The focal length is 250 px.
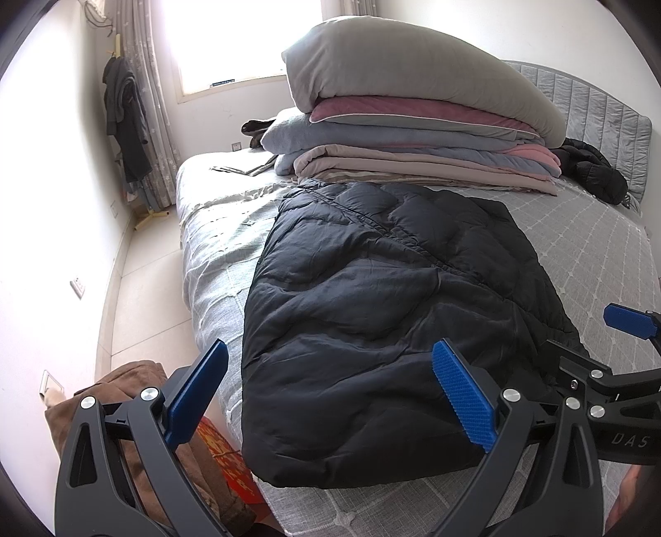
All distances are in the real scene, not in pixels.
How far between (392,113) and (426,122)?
8.9cm

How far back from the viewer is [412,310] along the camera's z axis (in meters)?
0.166

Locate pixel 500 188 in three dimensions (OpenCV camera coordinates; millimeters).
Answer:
(463, -224, 545)

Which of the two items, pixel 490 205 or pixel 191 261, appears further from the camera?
pixel 191 261

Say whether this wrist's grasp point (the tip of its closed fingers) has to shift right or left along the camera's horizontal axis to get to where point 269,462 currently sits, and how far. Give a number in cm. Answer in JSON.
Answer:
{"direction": "left", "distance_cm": 3.2}

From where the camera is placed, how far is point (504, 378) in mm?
133

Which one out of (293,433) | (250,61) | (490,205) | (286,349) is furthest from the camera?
(250,61)

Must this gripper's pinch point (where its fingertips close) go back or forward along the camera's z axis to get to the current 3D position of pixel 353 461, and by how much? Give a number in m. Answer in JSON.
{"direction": "back", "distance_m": 0.026}

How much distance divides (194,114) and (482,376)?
6.155ft

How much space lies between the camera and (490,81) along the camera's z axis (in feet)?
1.404

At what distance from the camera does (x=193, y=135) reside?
1.369 metres

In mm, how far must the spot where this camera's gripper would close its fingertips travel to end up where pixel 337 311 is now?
43

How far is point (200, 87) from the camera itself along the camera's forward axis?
1.203 metres

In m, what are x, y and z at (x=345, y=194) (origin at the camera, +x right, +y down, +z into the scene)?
(0.021, -0.090, 0.288)

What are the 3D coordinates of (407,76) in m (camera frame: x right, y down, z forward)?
(0.172, -0.426, 0.416)

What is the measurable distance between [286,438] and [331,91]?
0.571 meters

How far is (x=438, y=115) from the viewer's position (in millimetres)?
496

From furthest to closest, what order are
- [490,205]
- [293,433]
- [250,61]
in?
[250,61], [490,205], [293,433]

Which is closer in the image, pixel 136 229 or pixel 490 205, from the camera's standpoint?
pixel 490 205

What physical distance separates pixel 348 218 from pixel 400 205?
0.209ft

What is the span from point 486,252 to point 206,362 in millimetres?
232

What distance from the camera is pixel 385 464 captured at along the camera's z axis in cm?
10.3

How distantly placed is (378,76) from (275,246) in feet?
1.446

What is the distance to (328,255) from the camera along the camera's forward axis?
0.707 ft

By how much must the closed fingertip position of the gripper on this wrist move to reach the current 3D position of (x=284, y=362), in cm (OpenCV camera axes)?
(-2.8, 2.3, 2.4)

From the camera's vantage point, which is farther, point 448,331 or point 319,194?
point 319,194

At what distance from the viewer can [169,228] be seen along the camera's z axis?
1.386m
